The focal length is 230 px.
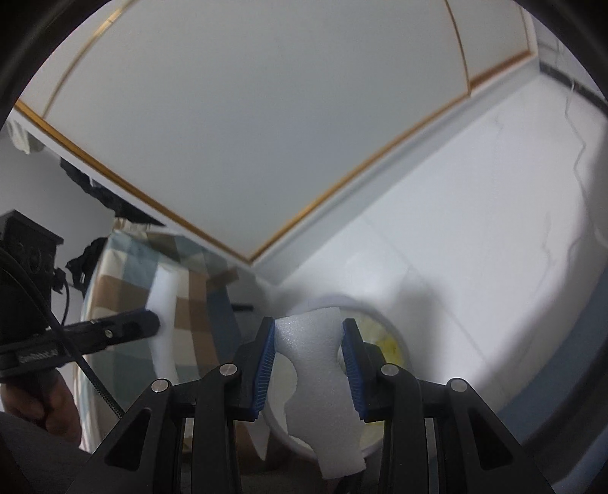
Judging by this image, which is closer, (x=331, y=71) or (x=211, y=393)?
(x=211, y=393)

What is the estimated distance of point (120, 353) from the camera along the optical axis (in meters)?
0.211

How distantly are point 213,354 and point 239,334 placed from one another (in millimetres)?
151

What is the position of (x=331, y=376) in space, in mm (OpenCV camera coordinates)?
(10, 53, 103)

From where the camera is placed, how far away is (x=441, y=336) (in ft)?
1.289

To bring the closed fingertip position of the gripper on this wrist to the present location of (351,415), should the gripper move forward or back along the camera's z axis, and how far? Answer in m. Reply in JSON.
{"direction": "back", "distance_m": 0.038}

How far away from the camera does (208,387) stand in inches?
2.55

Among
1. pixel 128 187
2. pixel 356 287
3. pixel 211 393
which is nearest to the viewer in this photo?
pixel 211 393

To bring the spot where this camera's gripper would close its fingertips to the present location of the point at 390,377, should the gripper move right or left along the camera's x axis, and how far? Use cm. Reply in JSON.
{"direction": "right", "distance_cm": 2.7}

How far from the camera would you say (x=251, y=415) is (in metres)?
0.063

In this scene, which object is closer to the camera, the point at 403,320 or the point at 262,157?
the point at 262,157

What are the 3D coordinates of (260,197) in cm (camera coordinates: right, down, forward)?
(-9.8, -13.1, 44.1)

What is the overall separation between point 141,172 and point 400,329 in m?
0.562

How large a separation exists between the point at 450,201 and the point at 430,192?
0.199ft

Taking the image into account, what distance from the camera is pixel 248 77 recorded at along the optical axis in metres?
0.263

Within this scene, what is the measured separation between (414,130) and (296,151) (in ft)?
1.008

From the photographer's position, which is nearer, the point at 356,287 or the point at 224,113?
the point at 224,113

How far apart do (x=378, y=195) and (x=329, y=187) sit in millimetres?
159

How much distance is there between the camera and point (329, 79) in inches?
12.29

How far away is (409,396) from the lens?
61 millimetres

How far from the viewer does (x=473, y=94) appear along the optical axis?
0.417 m

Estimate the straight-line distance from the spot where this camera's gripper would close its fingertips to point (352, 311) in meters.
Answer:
0.153

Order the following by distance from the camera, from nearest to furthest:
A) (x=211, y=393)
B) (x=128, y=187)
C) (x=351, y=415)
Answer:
(x=211, y=393)
(x=351, y=415)
(x=128, y=187)

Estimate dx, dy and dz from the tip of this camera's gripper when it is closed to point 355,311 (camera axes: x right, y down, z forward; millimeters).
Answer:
(53, 20, 142)

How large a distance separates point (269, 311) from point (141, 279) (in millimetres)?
368

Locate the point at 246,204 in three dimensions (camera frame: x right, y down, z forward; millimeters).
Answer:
(-124, -116, 439)

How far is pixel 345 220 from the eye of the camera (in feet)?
1.945
